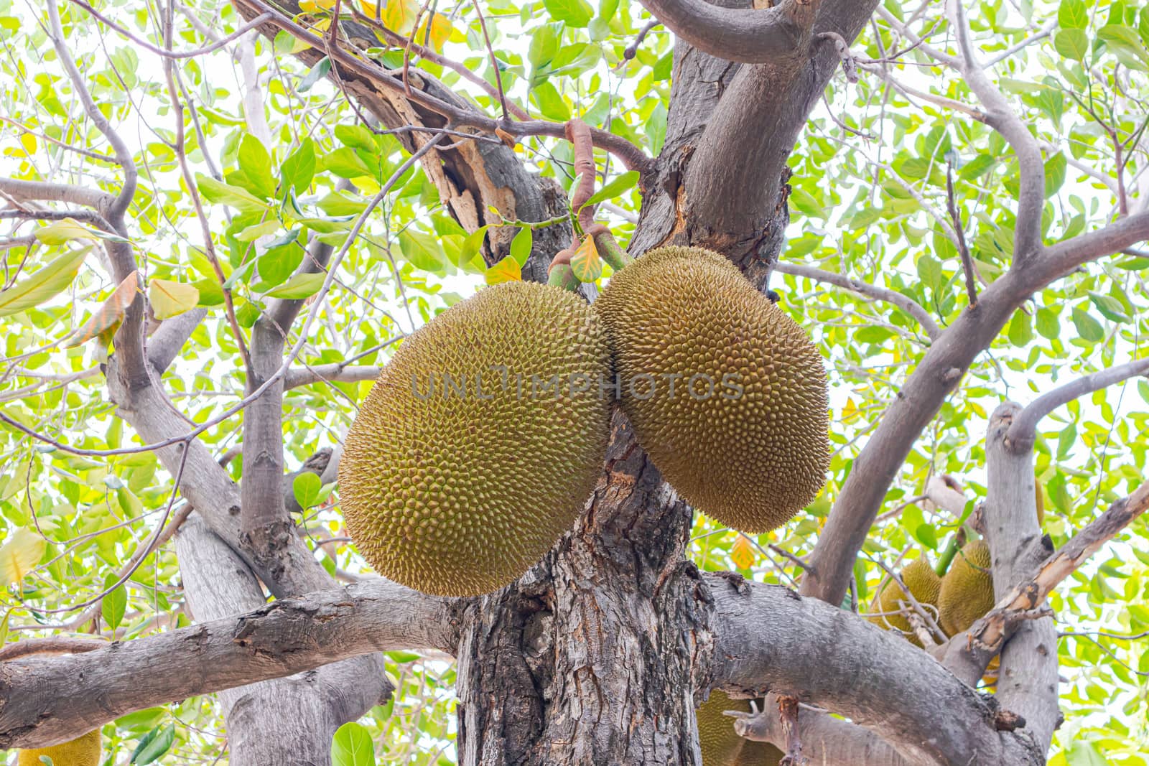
Estimate how far from the lens the tree branch seen at x=867, y=292 is. Round it.
Answer: It's about 2.2 meters away.
Need depth of the yellow leaf seen at x=108, y=312 from the camera. Round it.
Answer: About 1.2 meters.
Tell me the distance from the viewpoint to the green leaf seen at x=70, y=232. Round it.
Answer: It's 1.3 meters away.
What distance separates the spot at pixel x=574, y=623 from the camera? Round it.
Answer: Somewhere near 1.3 meters.
